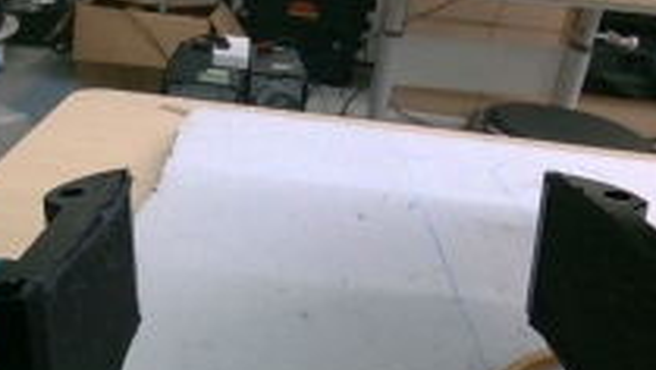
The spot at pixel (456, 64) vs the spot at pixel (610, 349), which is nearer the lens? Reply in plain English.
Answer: In this photo, of the spot at pixel (456, 64) and the spot at pixel (610, 349), the one closer to the camera is the spot at pixel (610, 349).
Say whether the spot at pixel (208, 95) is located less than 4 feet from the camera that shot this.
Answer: no
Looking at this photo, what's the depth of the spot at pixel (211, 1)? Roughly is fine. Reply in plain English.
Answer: The range from the camera to the spot at pixel (211, 1) is 10 feet.
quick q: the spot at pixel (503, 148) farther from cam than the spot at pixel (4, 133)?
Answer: no
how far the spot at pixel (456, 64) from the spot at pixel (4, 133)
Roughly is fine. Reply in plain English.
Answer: The direct distance between the spot at pixel (456, 64) and the spot at pixel (4, 133) works out to 5 feet.
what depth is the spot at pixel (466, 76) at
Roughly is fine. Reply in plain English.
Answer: From the lens, the spot at pixel (466, 76) is about 7 feet away.
